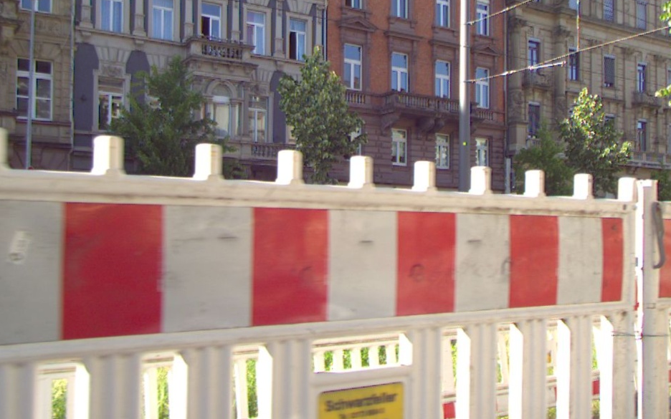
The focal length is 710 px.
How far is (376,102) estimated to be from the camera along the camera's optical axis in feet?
117

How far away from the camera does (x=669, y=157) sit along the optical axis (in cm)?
4860

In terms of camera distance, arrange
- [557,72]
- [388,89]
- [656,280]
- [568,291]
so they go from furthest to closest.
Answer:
[557,72], [388,89], [656,280], [568,291]

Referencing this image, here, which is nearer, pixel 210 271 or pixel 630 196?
pixel 210 271

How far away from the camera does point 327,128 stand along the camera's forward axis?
53.2 ft

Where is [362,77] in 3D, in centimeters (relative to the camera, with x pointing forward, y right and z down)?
(3557, 129, -635)

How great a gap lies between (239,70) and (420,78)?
11238mm

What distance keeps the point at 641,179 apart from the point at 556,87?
32.0 ft

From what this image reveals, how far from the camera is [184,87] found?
30169 millimetres

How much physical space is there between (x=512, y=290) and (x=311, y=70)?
14.5m

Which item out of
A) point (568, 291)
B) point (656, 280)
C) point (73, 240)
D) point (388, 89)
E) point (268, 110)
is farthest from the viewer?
point (388, 89)

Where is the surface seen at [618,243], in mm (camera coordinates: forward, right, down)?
(46274, 18007, 2088)

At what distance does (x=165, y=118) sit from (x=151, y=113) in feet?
4.74

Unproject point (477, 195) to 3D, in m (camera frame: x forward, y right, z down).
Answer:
(41.84, 8.23, -0.80)

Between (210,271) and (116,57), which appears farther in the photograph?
(116,57)

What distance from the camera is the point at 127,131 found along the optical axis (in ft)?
81.8

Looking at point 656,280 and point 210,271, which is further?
point 210,271

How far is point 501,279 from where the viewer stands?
2.03 m

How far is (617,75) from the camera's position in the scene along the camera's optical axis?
47179mm

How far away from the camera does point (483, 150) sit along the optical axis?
40.4 metres

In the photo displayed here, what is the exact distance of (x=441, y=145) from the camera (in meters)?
38.9

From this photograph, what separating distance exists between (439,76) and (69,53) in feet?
65.6

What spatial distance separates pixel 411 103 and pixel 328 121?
19910mm
